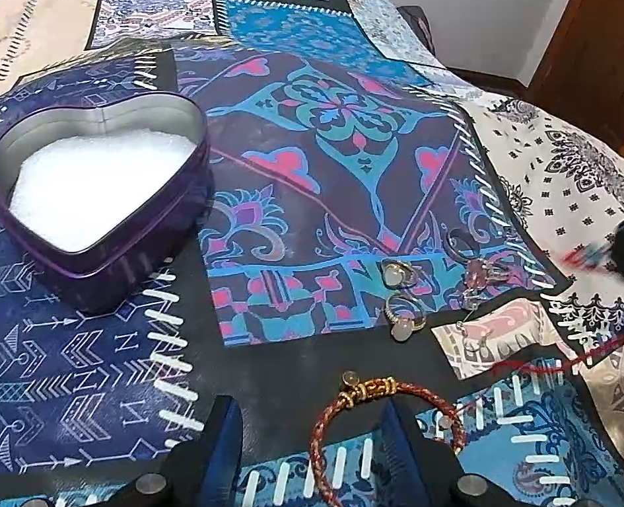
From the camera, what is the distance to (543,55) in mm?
1721

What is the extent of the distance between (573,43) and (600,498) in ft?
7.135

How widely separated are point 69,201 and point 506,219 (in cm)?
24.3

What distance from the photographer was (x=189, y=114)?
17.2cm

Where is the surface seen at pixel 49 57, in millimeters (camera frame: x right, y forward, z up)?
(-305, 365, 243)

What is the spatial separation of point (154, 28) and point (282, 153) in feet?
1.236

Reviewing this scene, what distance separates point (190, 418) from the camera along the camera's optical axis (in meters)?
0.115

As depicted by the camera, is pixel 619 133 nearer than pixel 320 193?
No

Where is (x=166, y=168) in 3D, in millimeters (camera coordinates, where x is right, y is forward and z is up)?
(-60, 158, 36)

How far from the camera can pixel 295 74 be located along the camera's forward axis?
250mm

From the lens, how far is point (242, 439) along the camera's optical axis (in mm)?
112

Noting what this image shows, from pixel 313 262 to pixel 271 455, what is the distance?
0.086 meters

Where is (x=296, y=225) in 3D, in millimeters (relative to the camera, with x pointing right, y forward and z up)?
(-7, 185, 13)

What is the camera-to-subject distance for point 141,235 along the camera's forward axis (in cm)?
13.3

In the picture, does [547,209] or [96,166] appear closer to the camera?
[96,166]

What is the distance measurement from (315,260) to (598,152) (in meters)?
0.284

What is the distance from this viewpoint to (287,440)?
119 millimetres

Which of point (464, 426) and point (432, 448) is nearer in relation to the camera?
point (432, 448)

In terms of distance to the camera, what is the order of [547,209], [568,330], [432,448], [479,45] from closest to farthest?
[432,448] → [568,330] → [547,209] → [479,45]

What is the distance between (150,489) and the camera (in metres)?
0.067

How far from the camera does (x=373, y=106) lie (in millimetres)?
251

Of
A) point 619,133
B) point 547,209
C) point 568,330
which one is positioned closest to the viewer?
point 568,330

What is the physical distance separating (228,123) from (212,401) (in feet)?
0.483
